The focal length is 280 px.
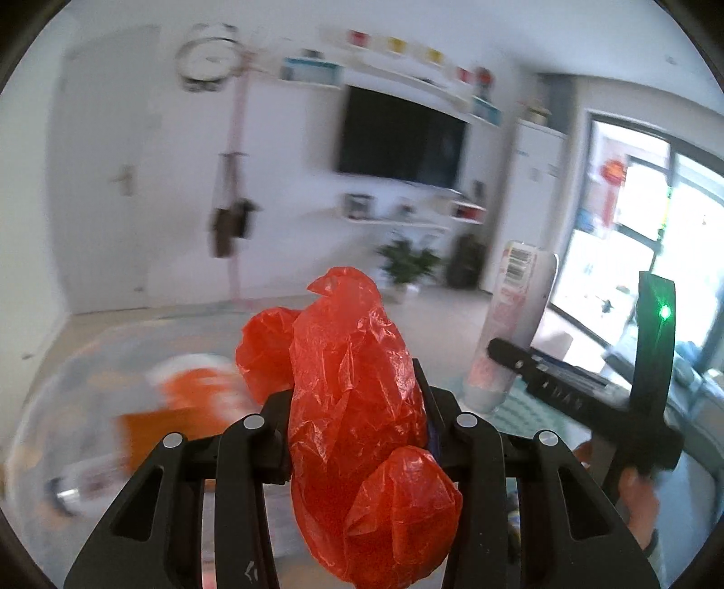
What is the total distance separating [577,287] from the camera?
2.726m

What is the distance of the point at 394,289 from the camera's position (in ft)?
6.897

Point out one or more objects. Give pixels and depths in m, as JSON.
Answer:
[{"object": "red bag", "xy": [362, 408], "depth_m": 0.087}]

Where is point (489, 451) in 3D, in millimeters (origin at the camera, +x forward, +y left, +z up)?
(65, -36, -43)

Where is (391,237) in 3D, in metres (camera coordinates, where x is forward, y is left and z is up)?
(2.129, -0.225, 0.484)

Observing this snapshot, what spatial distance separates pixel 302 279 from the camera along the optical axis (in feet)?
6.574

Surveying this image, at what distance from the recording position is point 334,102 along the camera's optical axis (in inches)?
57.84

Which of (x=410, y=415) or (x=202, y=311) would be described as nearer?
(x=410, y=415)

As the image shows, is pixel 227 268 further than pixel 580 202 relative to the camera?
No

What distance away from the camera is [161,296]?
159.5 centimetres

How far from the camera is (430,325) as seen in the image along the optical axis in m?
1.915

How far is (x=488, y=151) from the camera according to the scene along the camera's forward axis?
2.084 m

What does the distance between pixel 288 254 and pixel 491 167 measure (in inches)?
77.43

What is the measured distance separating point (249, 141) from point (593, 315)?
3.746 meters

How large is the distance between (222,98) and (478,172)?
2121mm

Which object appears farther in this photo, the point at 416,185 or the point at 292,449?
the point at 416,185

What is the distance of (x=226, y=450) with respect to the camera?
6.6 centimetres

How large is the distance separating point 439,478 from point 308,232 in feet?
6.247
